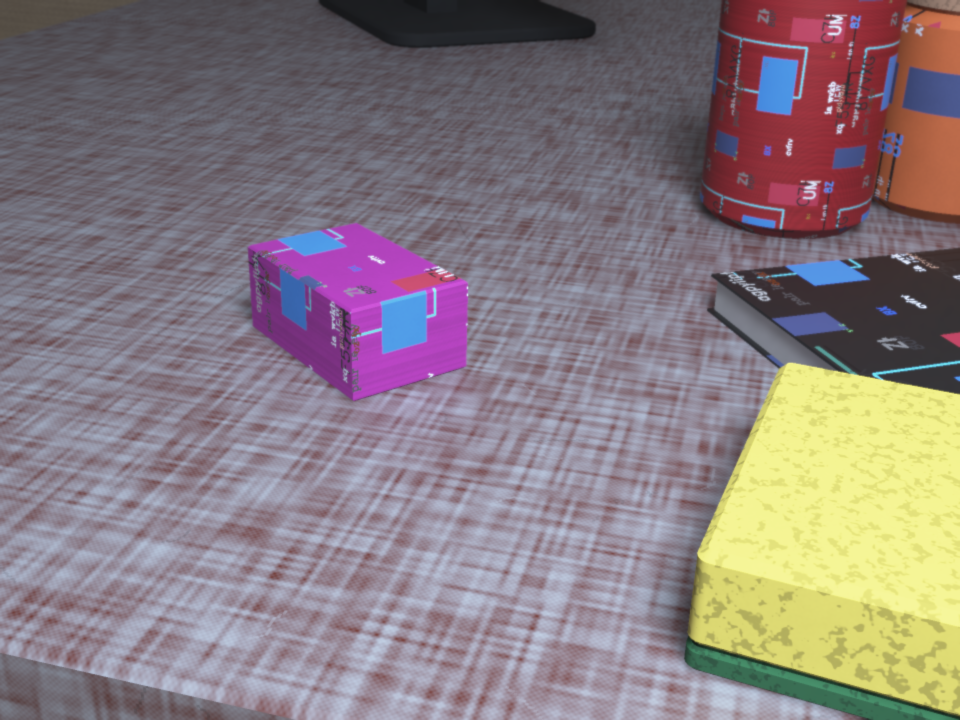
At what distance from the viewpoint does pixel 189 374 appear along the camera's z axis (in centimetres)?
36.3

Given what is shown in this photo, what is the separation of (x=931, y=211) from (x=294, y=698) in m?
0.382

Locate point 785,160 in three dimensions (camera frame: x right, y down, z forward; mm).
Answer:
(123, -80, 470)

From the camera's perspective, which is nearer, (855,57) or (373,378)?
(373,378)

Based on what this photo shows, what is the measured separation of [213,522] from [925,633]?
0.545 feet

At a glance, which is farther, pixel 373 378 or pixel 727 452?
pixel 373 378

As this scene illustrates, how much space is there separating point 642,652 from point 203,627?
0.095 meters

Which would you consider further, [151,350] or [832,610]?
[151,350]

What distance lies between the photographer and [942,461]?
26.7cm

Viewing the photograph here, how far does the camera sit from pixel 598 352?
1.261ft

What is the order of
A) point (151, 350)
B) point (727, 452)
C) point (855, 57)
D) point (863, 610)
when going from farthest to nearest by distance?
point (855, 57) > point (151, 350) > point (727, 452) > point (863, 610)

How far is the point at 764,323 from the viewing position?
1.265ft

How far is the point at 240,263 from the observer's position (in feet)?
1.471

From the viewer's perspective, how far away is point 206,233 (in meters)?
0.478

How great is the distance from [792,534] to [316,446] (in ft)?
0.459

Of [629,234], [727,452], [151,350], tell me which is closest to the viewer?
[727,452]

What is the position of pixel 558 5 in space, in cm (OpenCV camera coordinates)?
(6.9, -31.0, 101.9)

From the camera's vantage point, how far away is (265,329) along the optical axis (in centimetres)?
38.7

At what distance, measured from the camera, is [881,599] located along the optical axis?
0.222 metres

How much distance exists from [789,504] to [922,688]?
0.045 m

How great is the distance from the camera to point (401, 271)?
36.4 centimetres

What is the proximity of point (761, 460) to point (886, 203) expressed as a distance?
0.299 metres

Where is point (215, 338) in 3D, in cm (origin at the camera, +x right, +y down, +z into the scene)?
(-8.8, -0.7, 38.7)
